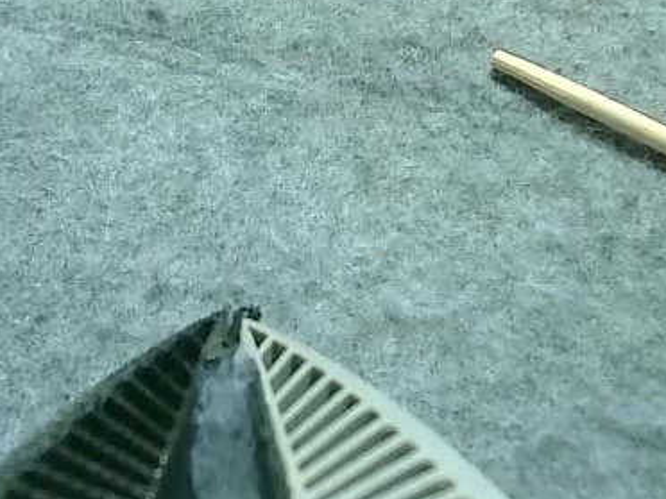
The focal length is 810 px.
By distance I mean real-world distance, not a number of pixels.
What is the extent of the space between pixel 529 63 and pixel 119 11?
0.362ft

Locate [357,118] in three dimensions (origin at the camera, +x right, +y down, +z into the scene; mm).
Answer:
(6, -32, 198)

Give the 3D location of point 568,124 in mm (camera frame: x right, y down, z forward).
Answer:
(55, -30, 194)

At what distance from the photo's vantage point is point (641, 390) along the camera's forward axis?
168 mm

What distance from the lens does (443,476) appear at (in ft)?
0.29

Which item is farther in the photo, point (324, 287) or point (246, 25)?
point (246, 25)

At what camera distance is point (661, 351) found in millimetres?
171

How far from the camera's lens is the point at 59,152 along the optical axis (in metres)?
0.20

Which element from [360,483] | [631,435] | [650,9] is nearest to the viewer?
[360,483]

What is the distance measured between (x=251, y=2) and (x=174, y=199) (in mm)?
63

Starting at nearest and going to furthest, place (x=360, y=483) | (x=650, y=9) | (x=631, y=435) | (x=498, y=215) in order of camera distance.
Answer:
(x=360, y=483) → (x=631, y=435) → (x=498, y=215) → (x=650, y=9)

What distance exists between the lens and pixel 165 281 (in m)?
0.18

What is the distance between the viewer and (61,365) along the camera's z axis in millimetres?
175

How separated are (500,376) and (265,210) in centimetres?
6.4

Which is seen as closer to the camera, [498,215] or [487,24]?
[498,215]

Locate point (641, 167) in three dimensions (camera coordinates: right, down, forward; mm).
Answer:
(70, -19, 189)

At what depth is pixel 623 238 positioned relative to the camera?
0.18m

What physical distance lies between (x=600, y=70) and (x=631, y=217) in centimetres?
4.0

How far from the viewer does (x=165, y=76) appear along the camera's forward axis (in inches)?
8.14

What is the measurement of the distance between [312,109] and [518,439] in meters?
0.09

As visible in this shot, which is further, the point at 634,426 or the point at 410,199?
the point at 410,199

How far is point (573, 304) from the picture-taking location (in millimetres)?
176
